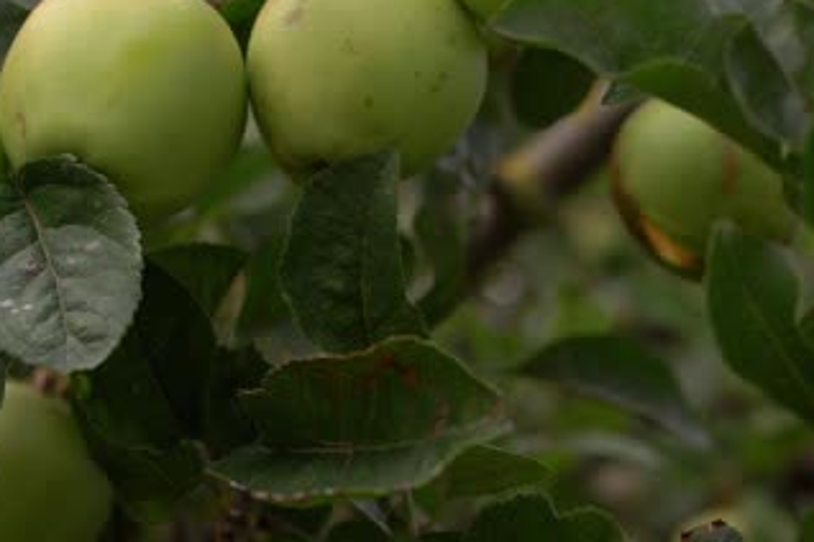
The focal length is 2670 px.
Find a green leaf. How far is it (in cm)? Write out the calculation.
Location: (362, 423)
Edge pixels: (211, 466), (495, 392)
Apparent span = sqrt((495 - 211)**2 + (466 - 392)**2) = 293 px
Real span ~ 8.0 cm
Depth = focal length * real span / apparent span = 2670 * 8.0 / 293 = 72.9 cm
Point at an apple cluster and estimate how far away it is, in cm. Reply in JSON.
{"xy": [113, 113], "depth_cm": 72.4}
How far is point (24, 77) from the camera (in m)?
0.736
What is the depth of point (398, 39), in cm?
73.8
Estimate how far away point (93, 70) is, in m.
0.726
